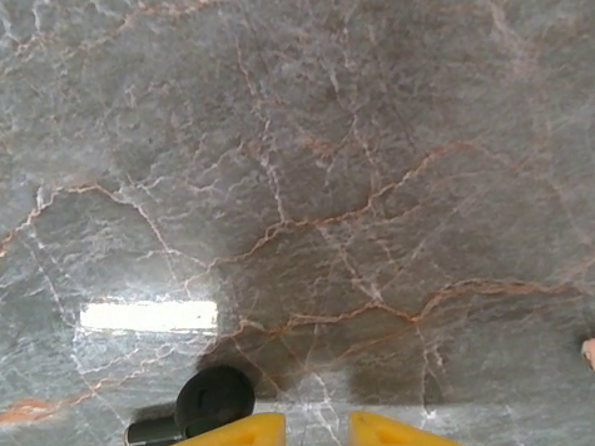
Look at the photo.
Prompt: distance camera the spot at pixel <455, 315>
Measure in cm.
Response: The spot at pixel <455, 315> sits about 9.1 cm away.

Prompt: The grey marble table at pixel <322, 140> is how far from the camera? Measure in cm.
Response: Somewhere near 8.3 cm.

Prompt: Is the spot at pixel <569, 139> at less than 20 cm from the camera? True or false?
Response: True.

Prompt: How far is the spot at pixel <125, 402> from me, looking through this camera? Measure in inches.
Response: Roughly 4.1 in from the viewpoint.

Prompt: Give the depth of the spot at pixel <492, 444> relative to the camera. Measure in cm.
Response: Close to 10.0 cm.

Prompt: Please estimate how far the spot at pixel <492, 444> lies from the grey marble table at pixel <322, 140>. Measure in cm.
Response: About 7.3 cm, straight-line.

